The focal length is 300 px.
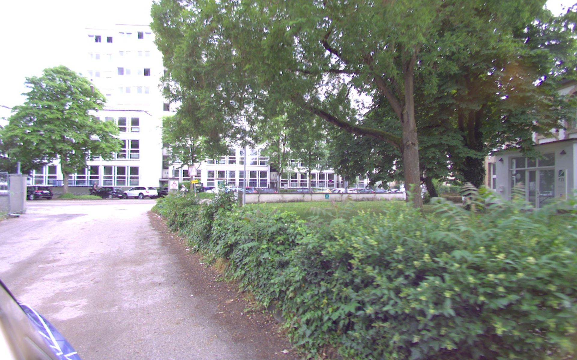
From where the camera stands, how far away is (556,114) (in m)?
12.1

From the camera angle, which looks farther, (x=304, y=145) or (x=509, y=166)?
(x=509, y=166)

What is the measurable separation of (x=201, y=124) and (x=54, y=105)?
3096cm

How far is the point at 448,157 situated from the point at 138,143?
43838 millimetres

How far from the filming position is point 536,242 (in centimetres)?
636

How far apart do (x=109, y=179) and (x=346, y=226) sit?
1767 inches

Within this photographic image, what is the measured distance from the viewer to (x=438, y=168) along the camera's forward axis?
13.0m

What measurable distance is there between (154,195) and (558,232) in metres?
35.6

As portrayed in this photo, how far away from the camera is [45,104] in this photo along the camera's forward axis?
29.0 m

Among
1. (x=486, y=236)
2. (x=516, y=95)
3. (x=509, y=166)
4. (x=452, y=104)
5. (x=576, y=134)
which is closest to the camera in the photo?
(x=486, y=236)

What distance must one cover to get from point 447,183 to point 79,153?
117ft

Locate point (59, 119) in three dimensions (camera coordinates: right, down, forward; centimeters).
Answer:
(-2197, -570, 2941)

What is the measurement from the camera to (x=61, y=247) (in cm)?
751

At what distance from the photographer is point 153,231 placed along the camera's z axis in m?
9.70

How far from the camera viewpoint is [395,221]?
927cm

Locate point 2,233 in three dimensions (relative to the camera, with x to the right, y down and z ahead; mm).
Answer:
(-9074, 1706, 9650)

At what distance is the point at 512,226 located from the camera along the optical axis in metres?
8.69

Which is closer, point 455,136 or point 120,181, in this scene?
point 455,136

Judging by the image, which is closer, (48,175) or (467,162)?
(467,162)

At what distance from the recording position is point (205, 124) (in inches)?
299

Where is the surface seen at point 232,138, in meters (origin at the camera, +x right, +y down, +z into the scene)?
(-2.65, -2.04, 15.43)

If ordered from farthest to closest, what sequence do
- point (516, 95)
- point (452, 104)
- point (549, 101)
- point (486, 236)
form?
point (452, 104), point (516, 95), point (549, 101), point (486, 236)

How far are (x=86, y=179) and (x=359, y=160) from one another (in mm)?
41779
